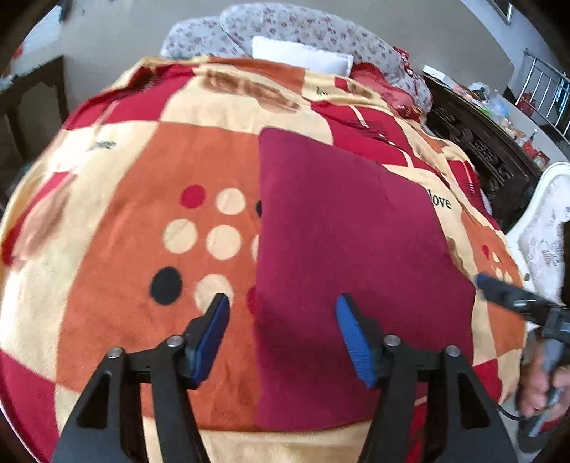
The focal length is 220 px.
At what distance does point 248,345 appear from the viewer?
0.497 ft

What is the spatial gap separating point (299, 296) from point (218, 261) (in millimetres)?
89

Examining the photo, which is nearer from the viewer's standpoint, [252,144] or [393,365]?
[393,365]

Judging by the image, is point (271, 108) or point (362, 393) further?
point (271, 108)

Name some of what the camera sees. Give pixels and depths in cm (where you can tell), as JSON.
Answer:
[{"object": "dark red folded garment", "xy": [349, 256], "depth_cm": 14.3}, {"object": "dark carved wooden cabinet", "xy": [481, 150]}, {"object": "white chair", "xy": [542, 221]}, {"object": "patterned blanket", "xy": [143, 199], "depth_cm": 18.8}]

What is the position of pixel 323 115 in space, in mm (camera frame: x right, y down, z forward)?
(77, -242, 371)

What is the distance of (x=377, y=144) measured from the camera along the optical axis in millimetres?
315

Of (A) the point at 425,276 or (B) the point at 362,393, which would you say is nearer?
(B) the point at 362,393

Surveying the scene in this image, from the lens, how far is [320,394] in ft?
0.333

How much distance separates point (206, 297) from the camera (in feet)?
0.535

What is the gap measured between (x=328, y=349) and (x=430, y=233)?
0.139 m

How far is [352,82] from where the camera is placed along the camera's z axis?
0.480 meters

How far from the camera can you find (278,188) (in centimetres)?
16.7

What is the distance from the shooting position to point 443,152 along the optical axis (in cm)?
53.8

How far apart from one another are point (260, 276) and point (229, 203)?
111 millimetres

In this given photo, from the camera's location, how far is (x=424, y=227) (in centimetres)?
17.1

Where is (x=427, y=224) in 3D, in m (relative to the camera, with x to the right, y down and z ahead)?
(0.135, -0.014, 0.172)

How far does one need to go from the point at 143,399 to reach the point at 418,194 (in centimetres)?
31.0
